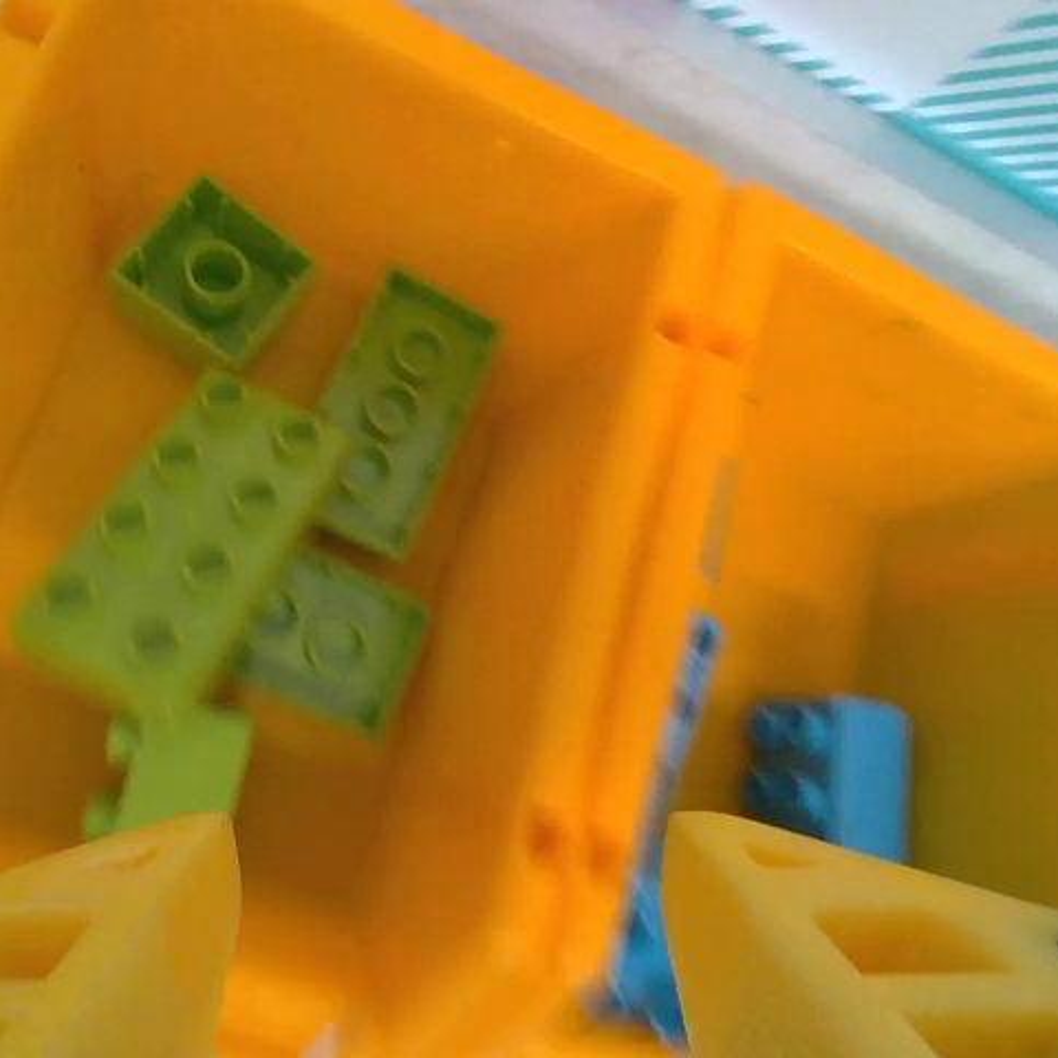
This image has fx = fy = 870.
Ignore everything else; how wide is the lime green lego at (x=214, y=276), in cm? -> 3.2 centimetres
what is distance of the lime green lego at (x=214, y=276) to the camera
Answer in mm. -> 184 millimetres
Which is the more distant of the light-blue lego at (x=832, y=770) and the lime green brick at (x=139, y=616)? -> the light-blue lego
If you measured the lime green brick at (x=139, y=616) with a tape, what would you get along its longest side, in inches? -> 2.5 inches
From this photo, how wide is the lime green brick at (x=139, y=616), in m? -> 0.034 metres
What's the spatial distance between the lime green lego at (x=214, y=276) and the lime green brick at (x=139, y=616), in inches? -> 3.0 inches
